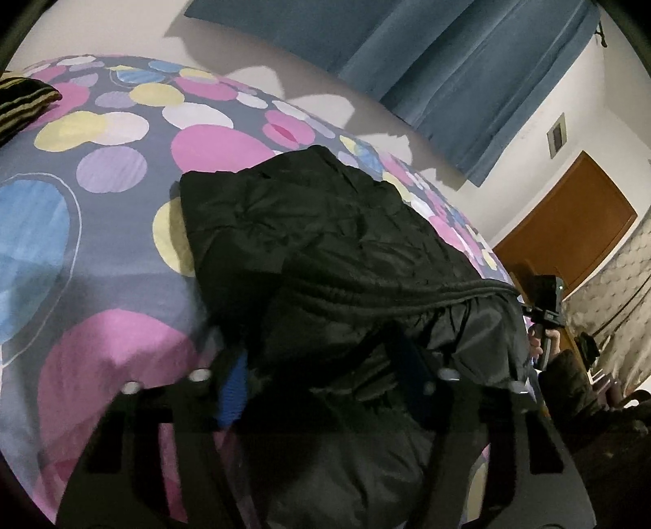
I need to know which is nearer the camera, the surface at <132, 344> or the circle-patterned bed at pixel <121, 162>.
the surface at <132, 344>
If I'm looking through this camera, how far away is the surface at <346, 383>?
5.2 in
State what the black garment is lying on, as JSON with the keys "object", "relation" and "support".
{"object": "black garment", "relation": "on", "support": "bed"}
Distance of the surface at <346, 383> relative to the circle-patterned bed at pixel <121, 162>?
10.5 in
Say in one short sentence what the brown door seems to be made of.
The brown door seems to be made of wood.
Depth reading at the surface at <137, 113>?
8.6 in
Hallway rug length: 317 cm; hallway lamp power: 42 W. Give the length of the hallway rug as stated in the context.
317 cm
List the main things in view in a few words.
Black garment, bed, curtain, door, pillow, gripper
